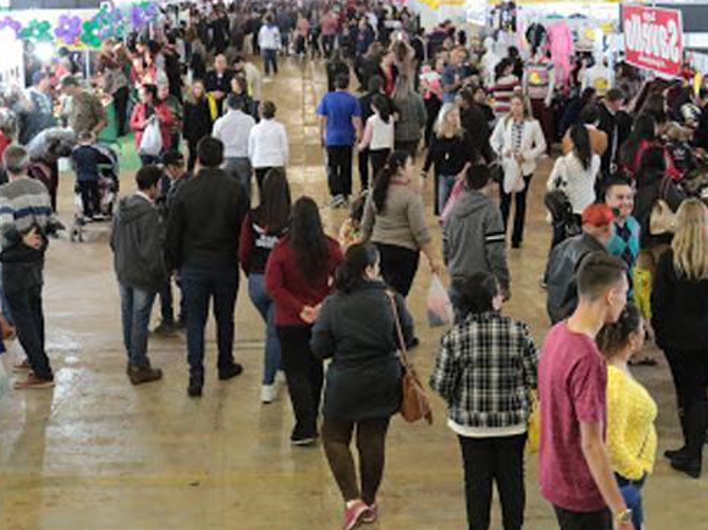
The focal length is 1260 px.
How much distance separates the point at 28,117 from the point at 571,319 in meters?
11.6

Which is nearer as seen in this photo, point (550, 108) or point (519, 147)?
point (519, 147)

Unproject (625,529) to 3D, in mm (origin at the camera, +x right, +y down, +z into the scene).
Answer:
(862, 842, 4054)

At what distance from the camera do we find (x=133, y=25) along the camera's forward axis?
28.4 m

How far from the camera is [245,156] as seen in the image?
38.4 feet

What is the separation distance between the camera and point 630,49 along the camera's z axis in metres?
12.9

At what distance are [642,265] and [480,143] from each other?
4.50m

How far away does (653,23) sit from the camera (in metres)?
12.2

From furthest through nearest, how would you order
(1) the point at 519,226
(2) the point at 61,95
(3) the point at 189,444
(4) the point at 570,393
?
(2) the point at 61,95, (1) the point at 519,226, (3) the point at 189,444, (4) the point at 570,393

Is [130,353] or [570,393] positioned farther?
[130,353]

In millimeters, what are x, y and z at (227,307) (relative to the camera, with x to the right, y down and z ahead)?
(-769, 258, 7616)

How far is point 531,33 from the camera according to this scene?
20123 mm

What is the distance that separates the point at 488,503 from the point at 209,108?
340 inches

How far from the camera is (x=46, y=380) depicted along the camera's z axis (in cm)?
803

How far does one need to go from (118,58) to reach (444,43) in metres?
5.54

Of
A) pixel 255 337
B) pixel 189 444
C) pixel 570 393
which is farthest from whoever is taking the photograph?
pixel 255 337

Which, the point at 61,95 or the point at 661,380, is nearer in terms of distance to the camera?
the point at 661,380

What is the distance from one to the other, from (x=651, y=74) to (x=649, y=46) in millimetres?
2706

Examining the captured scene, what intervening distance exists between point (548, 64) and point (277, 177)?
11397 millimetres

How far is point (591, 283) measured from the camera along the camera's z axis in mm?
4153

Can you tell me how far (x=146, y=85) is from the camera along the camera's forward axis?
13.9 m

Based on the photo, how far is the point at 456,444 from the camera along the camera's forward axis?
276 inches

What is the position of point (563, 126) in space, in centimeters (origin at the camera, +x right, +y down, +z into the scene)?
(249, -166, 1514)
